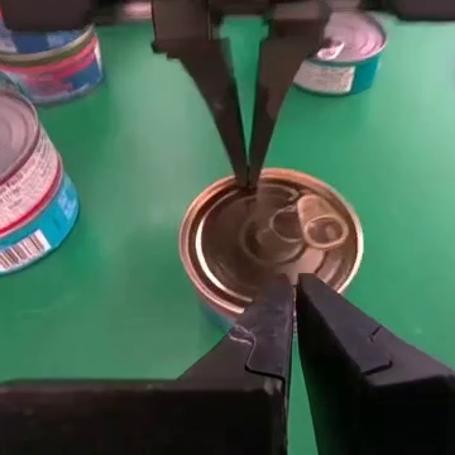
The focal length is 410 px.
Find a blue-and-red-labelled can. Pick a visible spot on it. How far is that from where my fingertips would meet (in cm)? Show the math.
Where the fingertips would meet: pixel (301, 295), depth ≈ 10.9 cm
Blue-and-red-labelled can: pixel (54, 75), depth ≈ 29.8 cm
Ahead = object depth - fingertip depth = 29.8 - 10.9 = 18.9 cm
Right of the fingertips ≈ -16.1 cm
Down from the fingertips ≈ -12.7 cm
Total distance = √(ahead² + right² + down²) = √(18.9² + (-16.1)² + (-12.7)²) = 27.9 cm
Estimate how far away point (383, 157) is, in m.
0.290
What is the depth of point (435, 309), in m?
0.220
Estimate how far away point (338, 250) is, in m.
0.183
